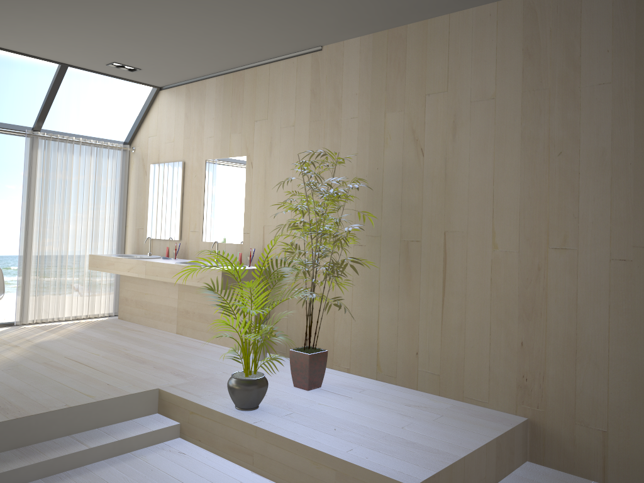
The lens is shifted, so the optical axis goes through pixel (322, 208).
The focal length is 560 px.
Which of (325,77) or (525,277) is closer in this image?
(525,277)

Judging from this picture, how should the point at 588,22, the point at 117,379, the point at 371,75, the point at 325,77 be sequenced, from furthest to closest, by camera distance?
the point at 325,77 → the point at 371,75 → the point at 117,379 → the point at 588,22

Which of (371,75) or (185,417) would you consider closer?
(185,417)

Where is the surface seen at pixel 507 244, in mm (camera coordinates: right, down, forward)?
(1225, 240, 3681)

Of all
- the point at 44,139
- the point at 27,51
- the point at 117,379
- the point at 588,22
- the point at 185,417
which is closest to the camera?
the point at 588,22

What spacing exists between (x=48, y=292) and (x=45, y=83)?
11282mm

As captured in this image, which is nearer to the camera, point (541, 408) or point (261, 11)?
point (541, 408)

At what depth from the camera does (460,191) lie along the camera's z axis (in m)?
3.93

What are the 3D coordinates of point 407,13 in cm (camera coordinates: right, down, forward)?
(63, -143, 409)

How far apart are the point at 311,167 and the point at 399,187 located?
0.95 m

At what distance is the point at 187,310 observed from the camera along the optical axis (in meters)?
5.74

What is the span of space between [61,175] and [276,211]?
2733 mm

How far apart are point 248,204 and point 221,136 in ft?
2.79

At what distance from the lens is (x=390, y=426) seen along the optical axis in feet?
10.8

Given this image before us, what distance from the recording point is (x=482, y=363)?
3.75 meters

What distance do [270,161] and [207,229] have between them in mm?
1131

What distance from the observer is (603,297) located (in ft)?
10.8

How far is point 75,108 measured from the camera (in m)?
15.8

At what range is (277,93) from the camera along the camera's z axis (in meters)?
5.23

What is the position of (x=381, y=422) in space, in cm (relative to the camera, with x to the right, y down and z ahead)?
(36, 129, 335)

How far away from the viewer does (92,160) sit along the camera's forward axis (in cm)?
652

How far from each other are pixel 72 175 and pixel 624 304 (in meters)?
5.64

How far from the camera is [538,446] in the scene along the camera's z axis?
3.48 m
